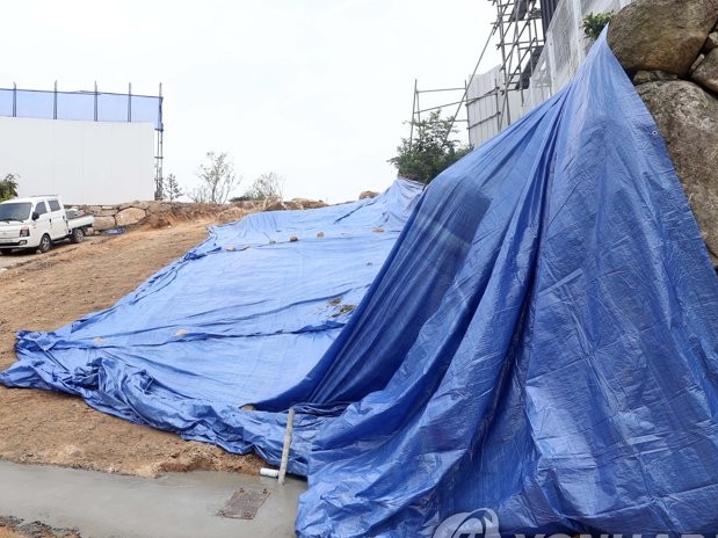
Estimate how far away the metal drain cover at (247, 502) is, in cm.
354.1
